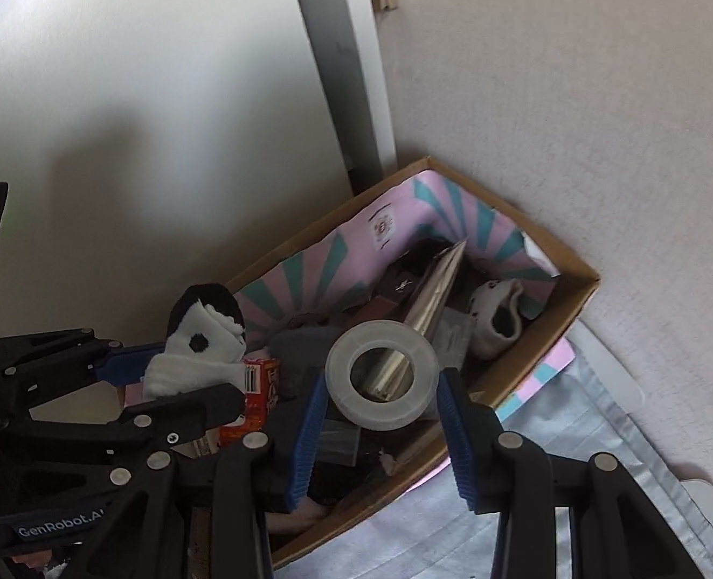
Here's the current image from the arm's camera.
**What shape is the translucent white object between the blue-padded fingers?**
a ring

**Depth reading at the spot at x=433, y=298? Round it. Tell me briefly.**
It's about 22 cm away.

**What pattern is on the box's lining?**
pink and teal rays

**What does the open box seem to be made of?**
cardboard

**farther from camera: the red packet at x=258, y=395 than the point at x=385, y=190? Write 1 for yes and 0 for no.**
0

